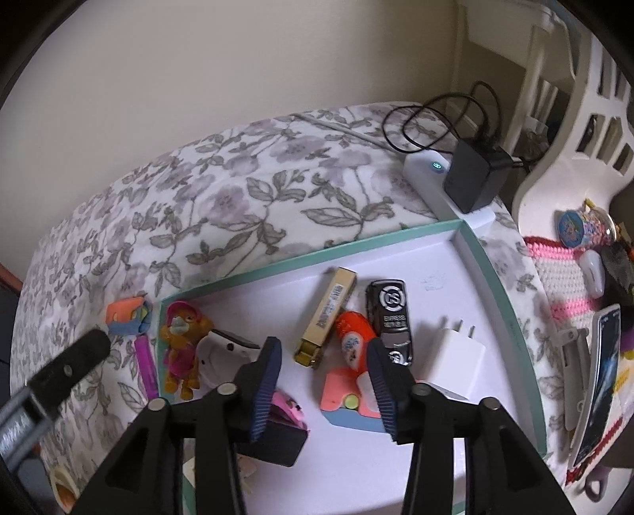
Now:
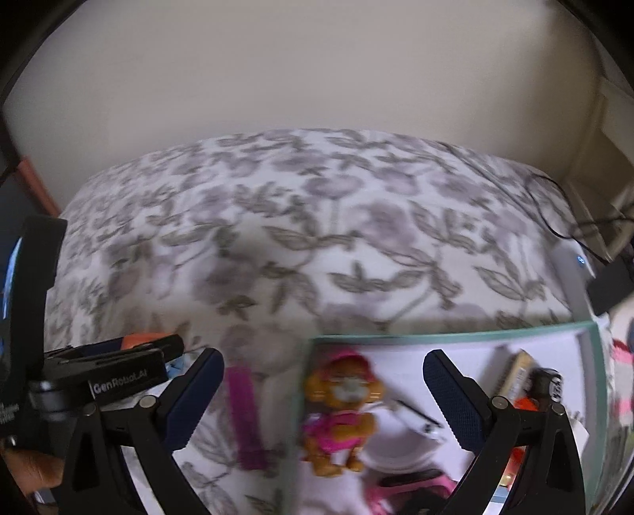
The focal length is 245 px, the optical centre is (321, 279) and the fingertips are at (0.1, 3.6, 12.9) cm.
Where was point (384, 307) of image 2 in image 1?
[221, 268]
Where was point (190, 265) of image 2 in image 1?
[111, 283]
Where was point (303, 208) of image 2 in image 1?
[173, 214]
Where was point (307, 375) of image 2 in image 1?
[161, 326]
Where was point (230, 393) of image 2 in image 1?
[138, 359]
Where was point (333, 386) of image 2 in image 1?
[170, 327]
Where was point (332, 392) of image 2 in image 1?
[170, 331]
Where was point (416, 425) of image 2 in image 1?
[223, 345]
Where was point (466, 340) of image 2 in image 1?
[267, 273]
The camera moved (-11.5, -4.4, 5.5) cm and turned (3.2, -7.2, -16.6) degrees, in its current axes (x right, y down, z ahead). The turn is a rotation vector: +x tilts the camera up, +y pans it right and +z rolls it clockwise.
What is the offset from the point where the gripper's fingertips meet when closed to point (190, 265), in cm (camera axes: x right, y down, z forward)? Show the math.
Same point in image 1: (111, 283)
Lens distortion: too large to triangulate
Depth by eye ≈ 22.6 cm
Right of the camera ≈ -13.4 cm
Down from the camera ≈ -1.4 cm
From the fingertips = (right, down, depth) − fingertips = (-13.4, -1.4, 22.6) − (0.1, 3.6, 12.9) = (-13.5, -5.0, 9.7) cm
If I closed now, would that point be between the fingertips? no
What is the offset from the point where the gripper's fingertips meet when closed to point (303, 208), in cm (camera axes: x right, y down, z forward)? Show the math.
Same point in image 1: (173, 214)
Lens distortion: too large to triangulate
Depth by eye ≈ 24.9 cm
Right of the camera ≈ -1.9 cm
Down from the camera ≈ -7.5 cm
From the fingertips = (right, down, depth) − fingertips = (-1.9, -7.5, 24.9) − (0.1, 3.6, 12.9) = (-2.0, -11.1, 12.0) cm
If I closed now, would that point be between the fingertips? no
